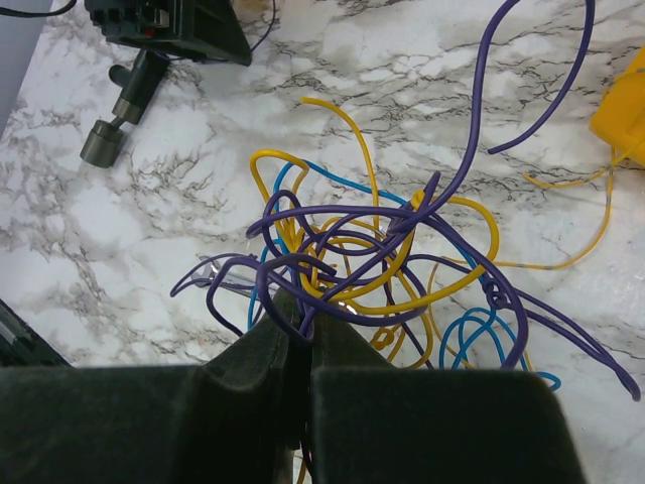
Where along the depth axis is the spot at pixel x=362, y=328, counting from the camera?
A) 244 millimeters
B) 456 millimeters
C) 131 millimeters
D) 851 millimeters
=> A
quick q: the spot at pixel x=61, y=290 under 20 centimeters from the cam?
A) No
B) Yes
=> A
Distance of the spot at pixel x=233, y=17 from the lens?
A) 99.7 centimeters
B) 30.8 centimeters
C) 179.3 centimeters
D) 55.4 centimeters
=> B
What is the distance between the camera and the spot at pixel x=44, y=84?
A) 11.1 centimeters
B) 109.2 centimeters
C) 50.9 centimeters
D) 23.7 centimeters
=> C
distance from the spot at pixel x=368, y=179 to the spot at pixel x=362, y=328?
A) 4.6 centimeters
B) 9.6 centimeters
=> B
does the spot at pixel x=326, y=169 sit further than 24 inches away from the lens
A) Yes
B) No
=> B
